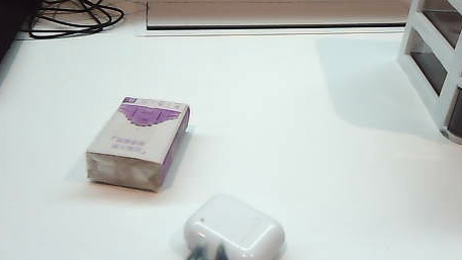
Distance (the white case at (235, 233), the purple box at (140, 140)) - 10.4 centimetres
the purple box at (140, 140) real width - 5.8 centimetres
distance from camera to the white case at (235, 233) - 27.1 centimetres
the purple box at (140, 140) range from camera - 33.0 centimetres
